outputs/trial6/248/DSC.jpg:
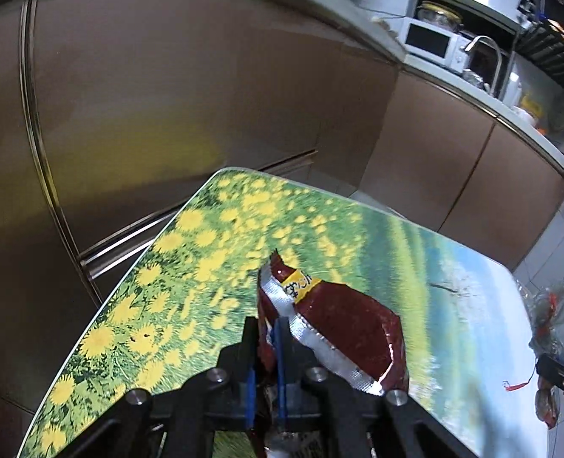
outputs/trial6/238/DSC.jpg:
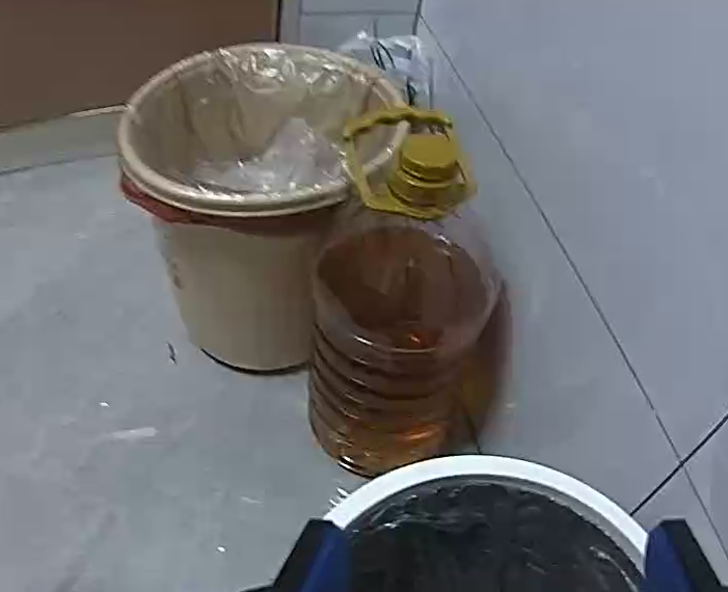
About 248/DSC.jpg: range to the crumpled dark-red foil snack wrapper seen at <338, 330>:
11.1 centimeters
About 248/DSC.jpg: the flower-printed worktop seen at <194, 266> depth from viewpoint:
24.4 centimeters
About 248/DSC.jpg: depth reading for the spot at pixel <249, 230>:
30.0 centimeters
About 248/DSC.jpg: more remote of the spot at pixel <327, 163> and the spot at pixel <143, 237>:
The spot at pixel <327, 163>
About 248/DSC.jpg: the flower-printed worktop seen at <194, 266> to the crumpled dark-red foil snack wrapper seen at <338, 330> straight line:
17.4 centimeters
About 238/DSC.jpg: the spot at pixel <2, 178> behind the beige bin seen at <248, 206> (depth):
42.3 centimeters
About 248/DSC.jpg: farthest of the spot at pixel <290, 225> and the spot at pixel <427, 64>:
The spot at pixel <427, 64>
